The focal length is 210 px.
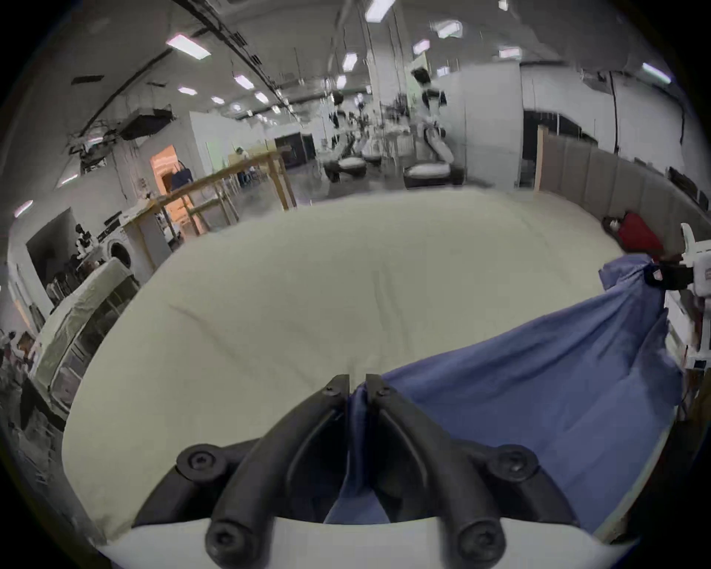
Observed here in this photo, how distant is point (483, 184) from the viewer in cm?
245.8

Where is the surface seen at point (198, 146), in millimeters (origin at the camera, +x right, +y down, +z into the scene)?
(-4572, -4017, 4082)

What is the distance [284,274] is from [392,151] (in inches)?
155.63

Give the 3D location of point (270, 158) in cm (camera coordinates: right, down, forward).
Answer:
(-63.0, -92.9, 128.5)

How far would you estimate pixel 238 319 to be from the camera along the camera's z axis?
34.9cm

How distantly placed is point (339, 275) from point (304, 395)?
0.242 metres

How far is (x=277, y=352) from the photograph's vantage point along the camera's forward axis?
0.285m

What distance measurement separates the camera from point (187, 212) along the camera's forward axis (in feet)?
6.948

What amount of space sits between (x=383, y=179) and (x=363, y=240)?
3093mm

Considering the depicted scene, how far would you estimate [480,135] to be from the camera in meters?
2.092

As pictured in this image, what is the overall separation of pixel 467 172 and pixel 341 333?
343.9cm

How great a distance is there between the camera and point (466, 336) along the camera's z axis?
26.2 cm

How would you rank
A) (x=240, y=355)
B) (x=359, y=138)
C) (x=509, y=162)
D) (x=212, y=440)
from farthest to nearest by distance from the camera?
(x=359, y=138), (x=509, y=162), (x=240, y=355), (x=212, y=440)

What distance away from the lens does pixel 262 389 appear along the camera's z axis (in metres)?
0.237

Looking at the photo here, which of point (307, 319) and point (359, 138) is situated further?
point (359, 138)

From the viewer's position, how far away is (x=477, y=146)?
7.348 feet

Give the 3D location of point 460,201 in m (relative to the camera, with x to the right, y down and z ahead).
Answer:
(0.395, -0.316, 0.695)

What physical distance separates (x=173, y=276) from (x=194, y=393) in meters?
0.556

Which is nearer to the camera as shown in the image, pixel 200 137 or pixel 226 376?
pixel 226 376

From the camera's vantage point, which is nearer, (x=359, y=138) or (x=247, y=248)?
(x=247, y=248)

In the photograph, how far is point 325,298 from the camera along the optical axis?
0.367 m

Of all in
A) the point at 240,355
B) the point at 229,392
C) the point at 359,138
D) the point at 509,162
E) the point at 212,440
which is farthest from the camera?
the point at 359,138

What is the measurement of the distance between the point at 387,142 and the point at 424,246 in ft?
12.606
